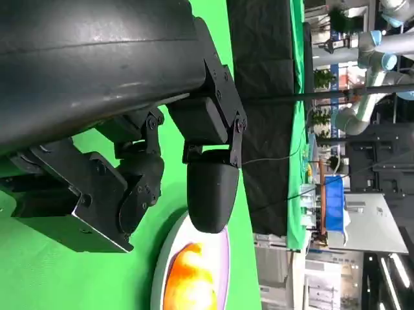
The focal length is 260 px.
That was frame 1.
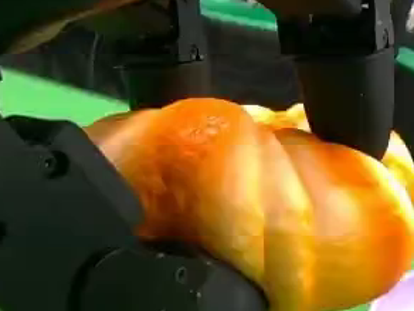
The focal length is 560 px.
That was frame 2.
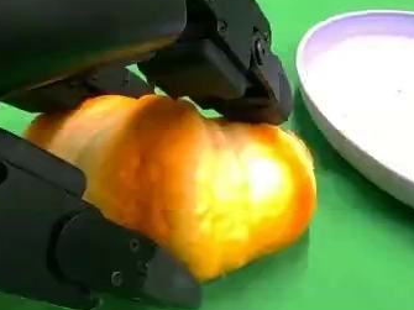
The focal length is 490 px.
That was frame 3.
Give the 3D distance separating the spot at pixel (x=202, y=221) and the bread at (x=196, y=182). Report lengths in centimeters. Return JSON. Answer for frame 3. {"result_cm": 1.1}
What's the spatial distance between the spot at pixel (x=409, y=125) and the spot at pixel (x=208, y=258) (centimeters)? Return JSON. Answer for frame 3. {"result_cm": 16.1}
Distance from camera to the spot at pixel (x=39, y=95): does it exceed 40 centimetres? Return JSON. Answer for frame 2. {"result": true}
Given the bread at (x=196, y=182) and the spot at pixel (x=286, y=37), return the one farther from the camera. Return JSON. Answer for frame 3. {"result": "spot at pixel (x=286, y=37)"}
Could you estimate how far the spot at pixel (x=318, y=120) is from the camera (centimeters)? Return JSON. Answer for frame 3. {"result_cm": 21.9}
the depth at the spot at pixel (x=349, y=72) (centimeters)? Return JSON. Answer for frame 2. {"result_cm": 13.0}
